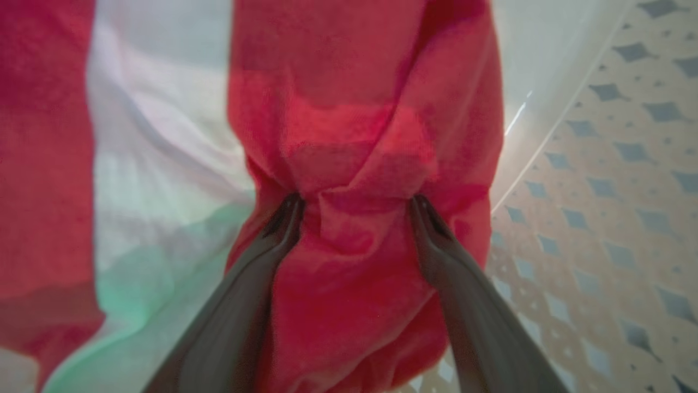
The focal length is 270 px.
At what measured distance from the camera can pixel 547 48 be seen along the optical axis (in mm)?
107

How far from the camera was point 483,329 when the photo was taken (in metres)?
0.06

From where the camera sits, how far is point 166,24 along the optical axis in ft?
0.26

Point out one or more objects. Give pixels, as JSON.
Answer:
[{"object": "clothing", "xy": [355, 109]}]

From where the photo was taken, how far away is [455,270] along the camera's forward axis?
0.07m

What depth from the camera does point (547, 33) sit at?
104mm

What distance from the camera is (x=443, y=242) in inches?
3.16

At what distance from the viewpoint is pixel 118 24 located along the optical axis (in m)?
0.08

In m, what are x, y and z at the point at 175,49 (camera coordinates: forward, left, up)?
(0.084, 0.057, 0.046)

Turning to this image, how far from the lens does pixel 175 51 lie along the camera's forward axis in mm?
85
